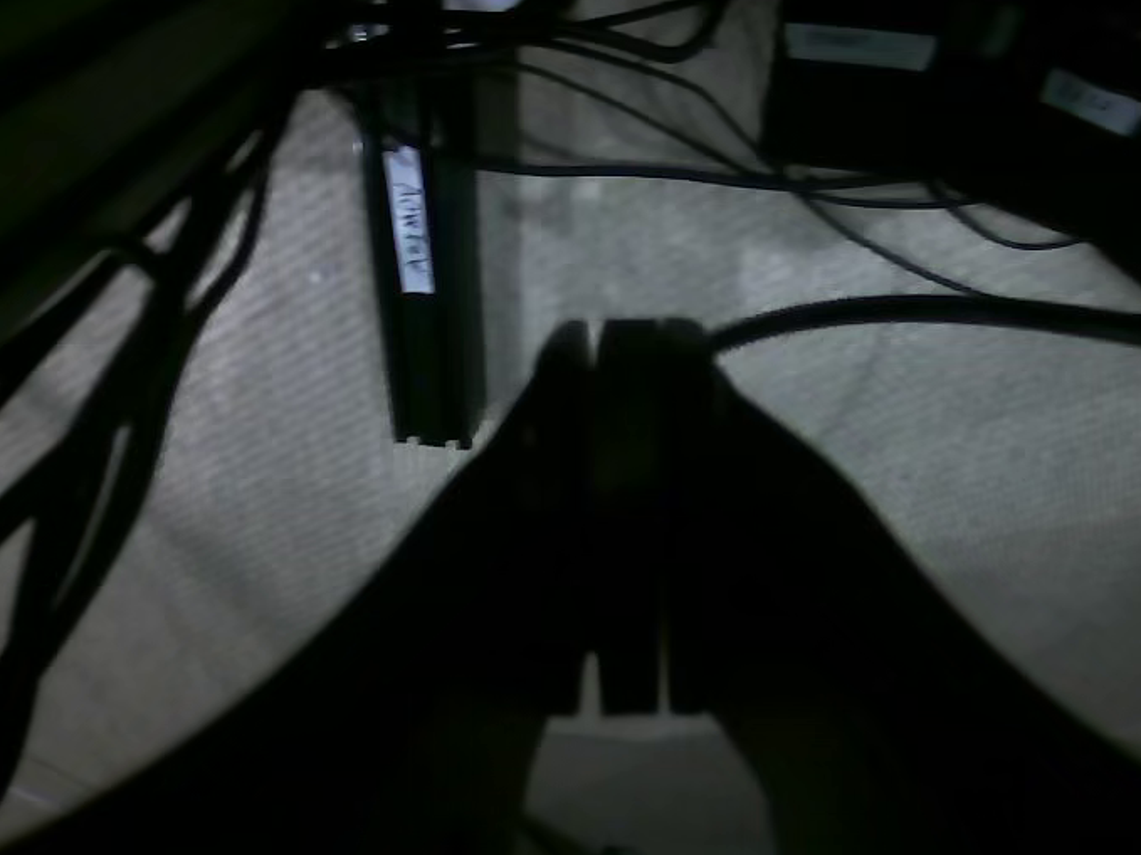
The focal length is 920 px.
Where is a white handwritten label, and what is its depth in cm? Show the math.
Position in the image: (407, 183)
Opposite edges: (401, 148), (418, 293)
Apparent span = √((418 - 401)² + (293 - 148)²) = 146 px
True span ≈ 9.6 cm
Distance = focal length × true span / apparent span = 920 × 9.6 / 146 = 60.5 cm
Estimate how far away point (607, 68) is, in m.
0.555
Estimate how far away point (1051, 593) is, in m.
0.790
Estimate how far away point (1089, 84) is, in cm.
49.3
